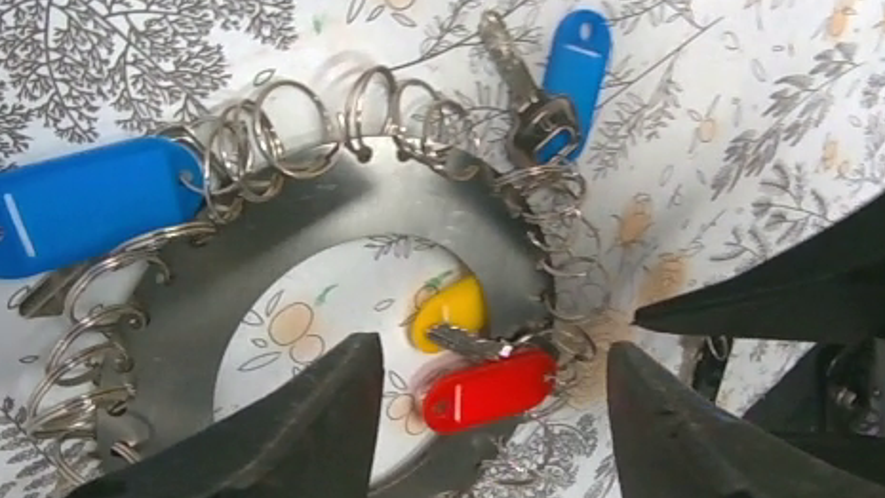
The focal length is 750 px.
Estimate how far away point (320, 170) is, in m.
0.189
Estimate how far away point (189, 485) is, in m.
0.074
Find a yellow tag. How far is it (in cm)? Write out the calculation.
Position in the image: (457, 305)
Edge pixels: (410, 333), (483, 300)
Size in pixels = sqrt((483 - 410)**2 + (333 - 300)**2) = 80 px
Actual size ~ 2.5 cm
Distance from the camera = focal length * actual size / size in pixels = 750 * 2.5 / 80 = 23.4 cm
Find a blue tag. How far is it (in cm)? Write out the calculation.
Position in the image: (54, 213)
Edge pixels: (61, 156), (88, 259)
Size in pixels = sqrt((88 - 61)**2 + (259 - 156)**2) = 106 px
Actual size ~ 2.2 cm
Distance from the camera = focal length * actual size / size in pixels = 750 * 2.2 / 106 = 15.6 cm
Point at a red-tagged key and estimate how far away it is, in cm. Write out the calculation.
Position in the image: (482, 394)
Edge pixels: (422, 412), (555, 371)
Size in pixels = sqrt((555 - 422)**2 + (412 - 371)**2) = 139 px
Actual size ~ 4.8 cm
Distance from the camera = focal length * actual size / size in pixels = 750 * 4.8 / 139 = 25.9 cm
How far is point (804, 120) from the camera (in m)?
0.326
